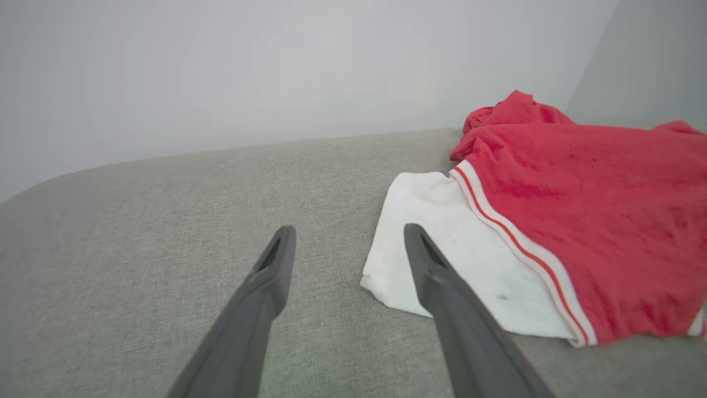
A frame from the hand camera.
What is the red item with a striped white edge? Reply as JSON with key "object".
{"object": "piece of clothing or cloth"}
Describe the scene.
Red and white fabric lies crumpled on the right side of a plain grey surface. A pale wall rises behind it, and two dark gripper fingers reach in from the bottom. The left side of the surface is empty.
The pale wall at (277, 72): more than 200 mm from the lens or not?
yes
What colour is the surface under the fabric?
Grey
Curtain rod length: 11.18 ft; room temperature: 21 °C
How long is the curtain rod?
The curtain rod is 11.18 ft long.
